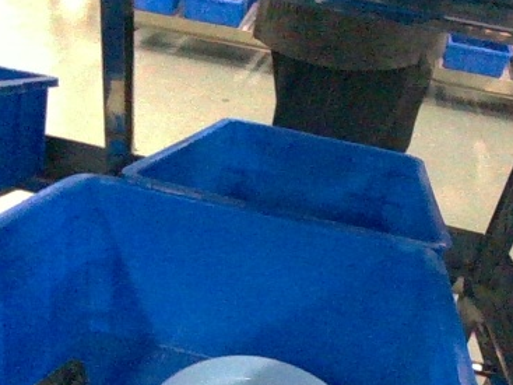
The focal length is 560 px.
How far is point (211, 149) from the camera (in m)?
0.829
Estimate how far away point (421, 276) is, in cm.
46.0
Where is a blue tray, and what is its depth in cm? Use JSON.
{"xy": [274, 170], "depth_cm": 94.3}
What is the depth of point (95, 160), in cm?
101.5
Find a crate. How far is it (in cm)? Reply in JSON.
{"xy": [125, 277], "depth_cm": 53.4}
